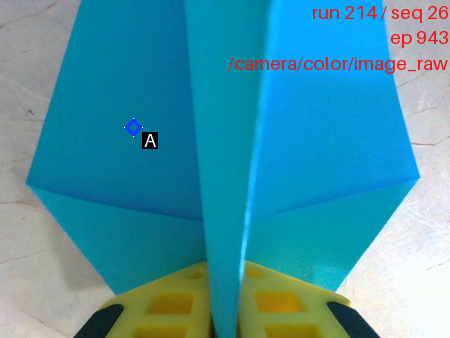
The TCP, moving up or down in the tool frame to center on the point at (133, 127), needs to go 0.05 m up.
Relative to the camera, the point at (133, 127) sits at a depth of 0.07 m.
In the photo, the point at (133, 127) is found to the left of the gripper.
